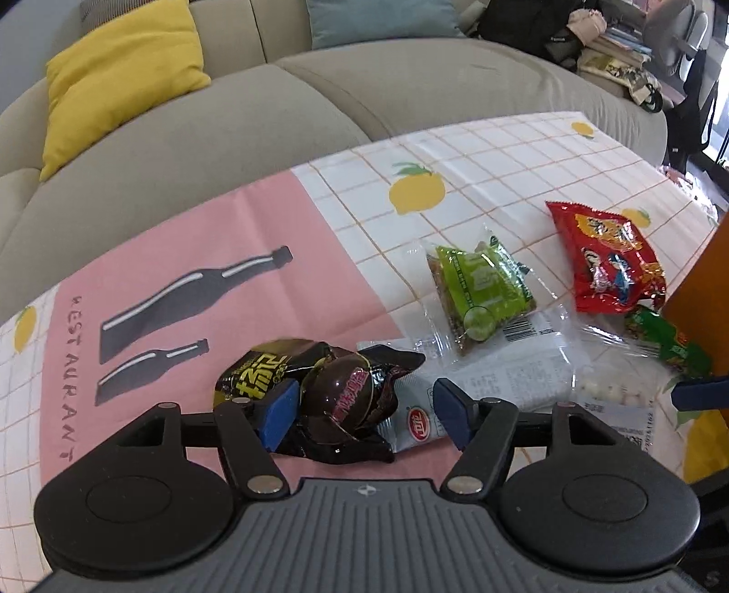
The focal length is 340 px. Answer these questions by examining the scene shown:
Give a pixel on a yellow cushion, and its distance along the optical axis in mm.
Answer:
(119, 77), 453 mm

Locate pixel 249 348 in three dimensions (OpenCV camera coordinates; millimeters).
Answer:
(-71, 26, 197)

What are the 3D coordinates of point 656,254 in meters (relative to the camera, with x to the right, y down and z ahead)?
(0.264, -0.047, 0.224)

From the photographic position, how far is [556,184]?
11.18 inches

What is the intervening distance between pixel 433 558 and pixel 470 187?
0.292 meters

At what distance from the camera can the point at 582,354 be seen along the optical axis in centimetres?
17.7

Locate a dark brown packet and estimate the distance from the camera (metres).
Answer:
(328, 397), 0.143 metres

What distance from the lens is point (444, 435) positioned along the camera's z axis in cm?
15.5

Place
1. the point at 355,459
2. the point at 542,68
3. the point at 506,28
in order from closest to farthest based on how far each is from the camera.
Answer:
the point at 355,459, the point at 542,68, the point at 506,28

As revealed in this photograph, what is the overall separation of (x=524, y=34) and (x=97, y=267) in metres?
1.062

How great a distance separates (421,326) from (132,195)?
37.6 cm

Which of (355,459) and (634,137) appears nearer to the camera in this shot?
(355,459)

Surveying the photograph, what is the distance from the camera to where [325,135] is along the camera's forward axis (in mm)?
377

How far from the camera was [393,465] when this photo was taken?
15.2cm

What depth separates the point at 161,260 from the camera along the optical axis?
0.254 metres

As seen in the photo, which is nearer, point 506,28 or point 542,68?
point 542,68

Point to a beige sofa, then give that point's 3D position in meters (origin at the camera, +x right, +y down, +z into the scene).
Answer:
(364, 100), at (-0.003, -0.303, 0.439)

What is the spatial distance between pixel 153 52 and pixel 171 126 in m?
0.303

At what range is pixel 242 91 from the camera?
49.1 centimetres

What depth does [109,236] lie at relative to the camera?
11.57 inches
